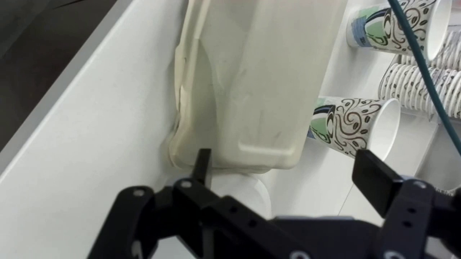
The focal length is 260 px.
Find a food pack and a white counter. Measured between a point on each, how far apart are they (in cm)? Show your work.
Food pack: pixel (270, 90), depth ≈ 20.9 cm
White counter: pixel (90, 144), depth ≈ 20.1 cm
Gap across the image ≈ 14.4 cm
Depth gap = 20.9 − 20.1 = 0.8 cm
Total distance = √(gap across the image² + depth gap²) = √(14.4² + 0.8²) = 14.4 cm
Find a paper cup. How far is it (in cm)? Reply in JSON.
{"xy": [352, 125], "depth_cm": 30.5}
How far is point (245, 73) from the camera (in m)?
0.19
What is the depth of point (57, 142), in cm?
18.6
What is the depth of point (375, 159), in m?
0.14
